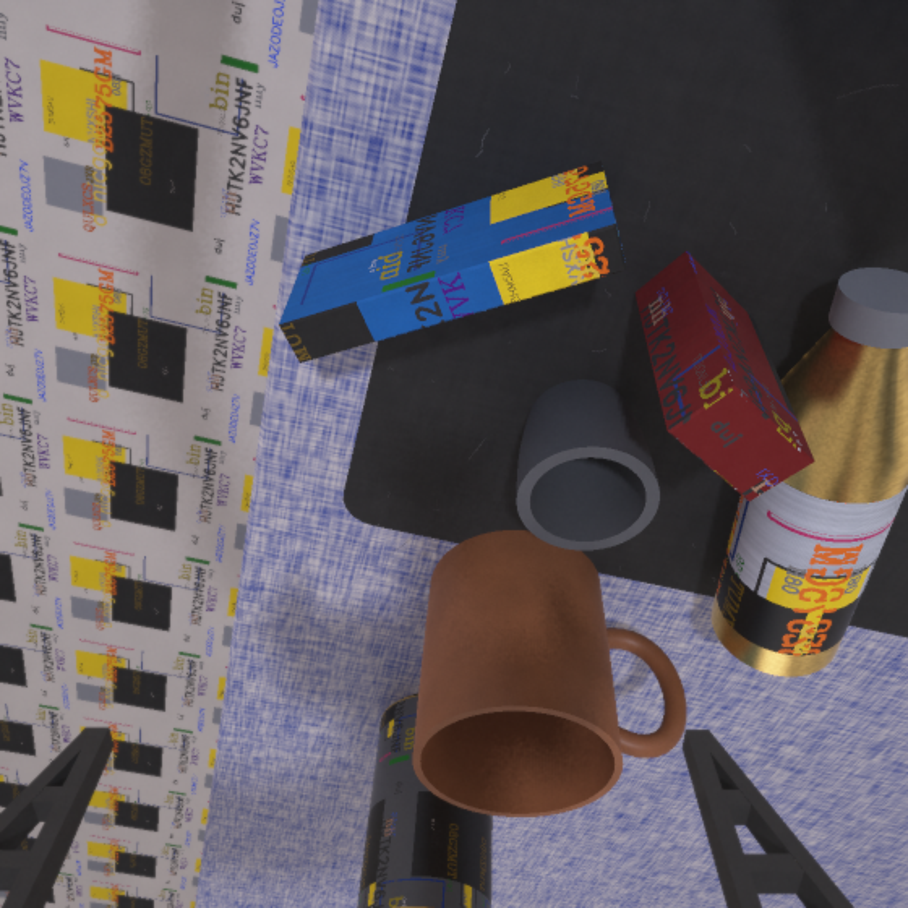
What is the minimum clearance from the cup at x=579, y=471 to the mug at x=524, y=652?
around 4.0 cm
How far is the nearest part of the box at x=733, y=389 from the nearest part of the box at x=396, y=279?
around 3.2 cm
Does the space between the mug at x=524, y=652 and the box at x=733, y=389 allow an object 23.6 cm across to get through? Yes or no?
no
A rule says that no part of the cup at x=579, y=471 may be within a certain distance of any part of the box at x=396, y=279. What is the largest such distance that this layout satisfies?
around 6.2 cm
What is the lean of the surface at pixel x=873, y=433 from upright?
around 67 degrees
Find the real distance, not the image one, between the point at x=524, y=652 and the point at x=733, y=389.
around 15.0 cm
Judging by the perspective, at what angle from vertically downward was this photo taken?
around 40 degrees
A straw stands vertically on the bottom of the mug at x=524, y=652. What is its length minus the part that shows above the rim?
around 9.1 cm
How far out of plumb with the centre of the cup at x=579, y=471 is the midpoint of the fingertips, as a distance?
around 9.7 cm
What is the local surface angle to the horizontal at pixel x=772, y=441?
around 0 degrees
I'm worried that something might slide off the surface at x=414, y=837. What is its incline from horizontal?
around 90 degrees
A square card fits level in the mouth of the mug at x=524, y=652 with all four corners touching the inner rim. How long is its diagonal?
around 7.9 cm
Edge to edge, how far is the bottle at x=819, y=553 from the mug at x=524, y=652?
around 2.6 cm
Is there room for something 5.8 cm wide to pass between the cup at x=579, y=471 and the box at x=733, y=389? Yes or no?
no
